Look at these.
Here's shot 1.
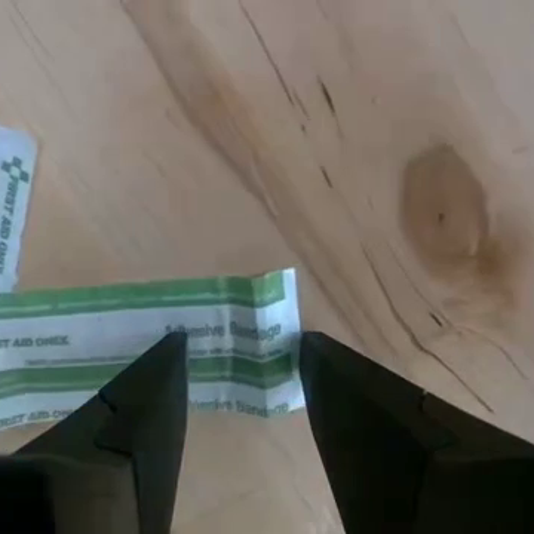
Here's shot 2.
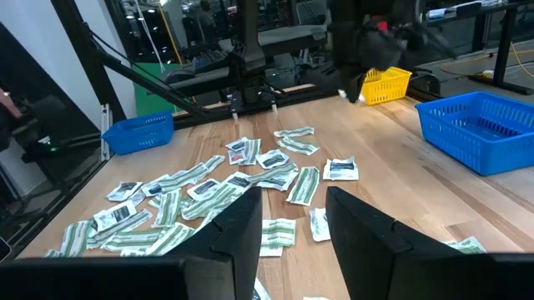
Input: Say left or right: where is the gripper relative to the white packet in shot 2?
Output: left
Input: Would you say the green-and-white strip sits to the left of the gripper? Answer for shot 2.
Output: no
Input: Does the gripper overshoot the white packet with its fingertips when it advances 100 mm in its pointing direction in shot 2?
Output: no
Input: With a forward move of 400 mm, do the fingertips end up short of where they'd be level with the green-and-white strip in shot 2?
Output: no
